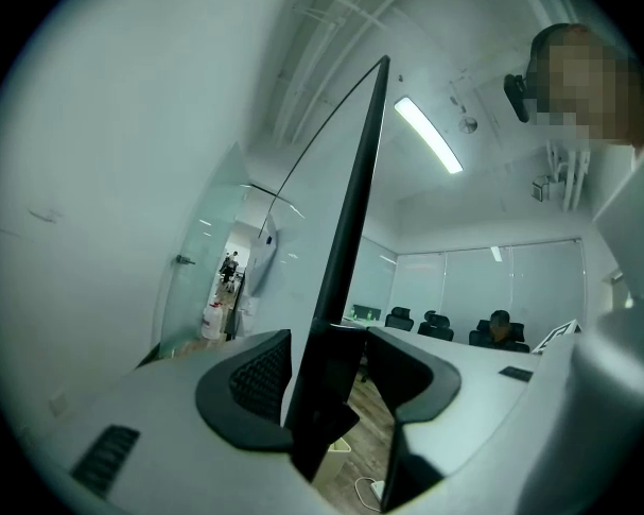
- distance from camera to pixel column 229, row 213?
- 192.2 cm
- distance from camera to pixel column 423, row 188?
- 266.8 cm
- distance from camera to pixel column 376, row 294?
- 294.8 cm
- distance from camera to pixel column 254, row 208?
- 232.3 cm
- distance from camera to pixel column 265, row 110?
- 173.2 cm
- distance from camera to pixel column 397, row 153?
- 217.5 cm
